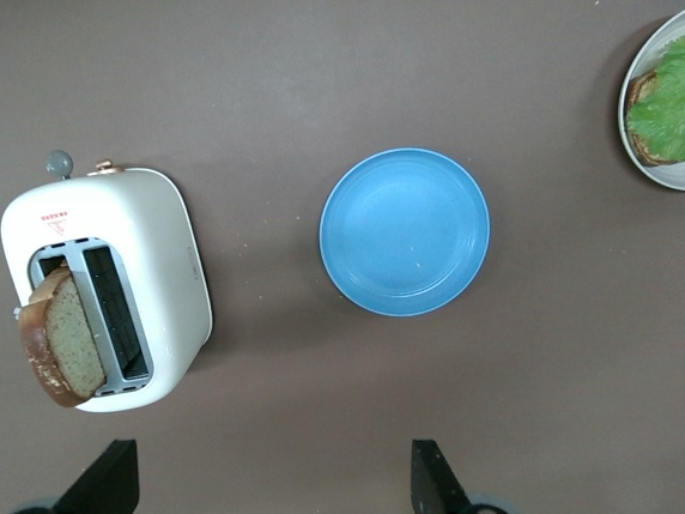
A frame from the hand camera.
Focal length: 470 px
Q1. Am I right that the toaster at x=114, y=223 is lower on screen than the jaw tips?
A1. no

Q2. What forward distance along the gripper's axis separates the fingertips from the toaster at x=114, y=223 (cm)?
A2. 24.5

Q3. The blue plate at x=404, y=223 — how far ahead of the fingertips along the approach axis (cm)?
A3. 39.7

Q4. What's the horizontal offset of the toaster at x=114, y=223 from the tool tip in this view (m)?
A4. left by 0.156

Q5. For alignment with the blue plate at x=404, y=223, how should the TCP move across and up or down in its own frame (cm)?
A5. right by 12.7 and up by 8.7

